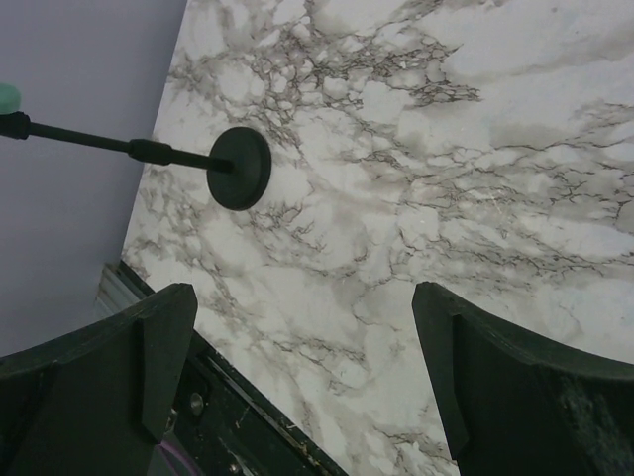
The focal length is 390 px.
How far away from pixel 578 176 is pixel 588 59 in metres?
0.09

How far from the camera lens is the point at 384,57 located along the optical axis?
39.8cm

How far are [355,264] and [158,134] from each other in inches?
18.51

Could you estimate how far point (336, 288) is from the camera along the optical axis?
413 mm

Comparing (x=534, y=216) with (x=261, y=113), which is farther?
(x=261, y=113)

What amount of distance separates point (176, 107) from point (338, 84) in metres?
0.34

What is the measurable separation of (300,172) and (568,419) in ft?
1.37

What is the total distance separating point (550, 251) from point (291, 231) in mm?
268

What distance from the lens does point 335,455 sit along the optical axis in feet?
1.31

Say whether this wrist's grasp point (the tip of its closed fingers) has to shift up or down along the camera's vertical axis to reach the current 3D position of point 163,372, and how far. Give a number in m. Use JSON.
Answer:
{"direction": "down", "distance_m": 0.021}

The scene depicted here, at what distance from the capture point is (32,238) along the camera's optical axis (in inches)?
25.64

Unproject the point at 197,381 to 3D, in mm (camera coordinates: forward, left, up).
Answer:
(544, 172, -198)

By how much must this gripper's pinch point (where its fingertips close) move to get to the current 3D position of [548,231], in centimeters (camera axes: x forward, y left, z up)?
(14.6, -18.1, 2.6)

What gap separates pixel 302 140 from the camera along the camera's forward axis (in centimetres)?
46.0

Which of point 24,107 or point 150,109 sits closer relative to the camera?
point 24,107

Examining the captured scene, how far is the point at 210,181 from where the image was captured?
0.54 meters

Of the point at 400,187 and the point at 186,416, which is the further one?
the point at 186,416

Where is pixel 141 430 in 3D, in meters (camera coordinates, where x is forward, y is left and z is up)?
(0.103, 0.048, -0.051)

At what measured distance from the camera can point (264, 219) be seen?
1.612 ft

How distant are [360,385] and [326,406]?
51 mm

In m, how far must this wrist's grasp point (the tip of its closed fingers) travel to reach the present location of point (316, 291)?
0.28

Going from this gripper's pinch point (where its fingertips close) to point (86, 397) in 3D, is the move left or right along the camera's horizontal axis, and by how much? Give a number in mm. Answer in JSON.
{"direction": "left", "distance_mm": 42}

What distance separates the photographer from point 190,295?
5.74 inches

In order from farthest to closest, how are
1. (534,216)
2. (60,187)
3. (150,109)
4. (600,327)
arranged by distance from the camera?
(150,109), (60,187), (534,216), (600,327)

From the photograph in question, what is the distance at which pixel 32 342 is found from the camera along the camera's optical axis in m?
0.74

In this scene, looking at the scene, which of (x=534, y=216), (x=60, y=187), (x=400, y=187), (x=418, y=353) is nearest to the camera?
(x=534, y=216)

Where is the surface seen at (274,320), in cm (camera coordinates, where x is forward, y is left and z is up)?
(46.5, 5.3, -9.6)
